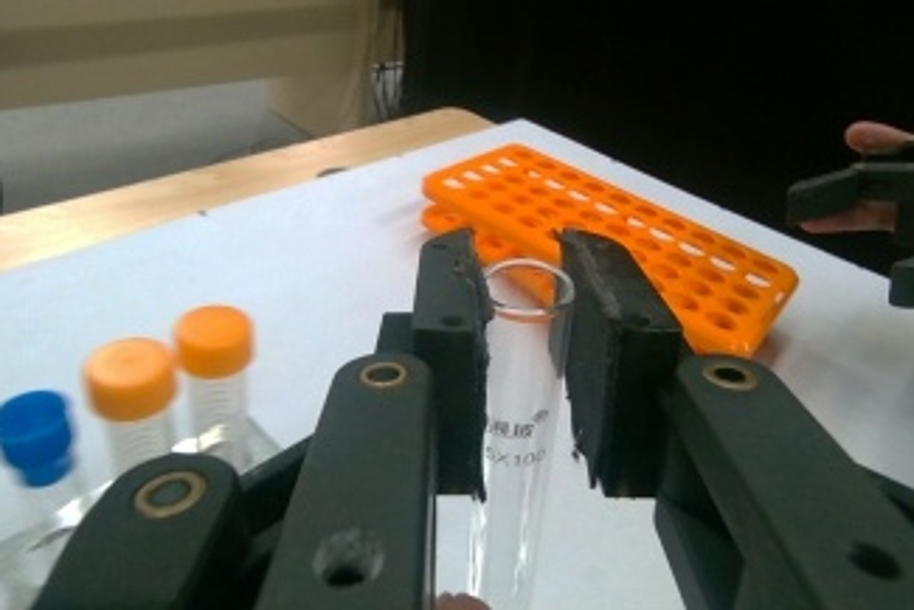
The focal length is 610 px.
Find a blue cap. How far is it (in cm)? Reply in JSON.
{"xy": [32, 423], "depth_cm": 14.0}
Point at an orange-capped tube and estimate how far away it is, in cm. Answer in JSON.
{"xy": [130, 378], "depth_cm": 14.9}
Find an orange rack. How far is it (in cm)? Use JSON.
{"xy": [516, 195], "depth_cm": 44.1}
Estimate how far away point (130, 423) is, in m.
0.15
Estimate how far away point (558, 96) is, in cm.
138.9
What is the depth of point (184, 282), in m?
0.38
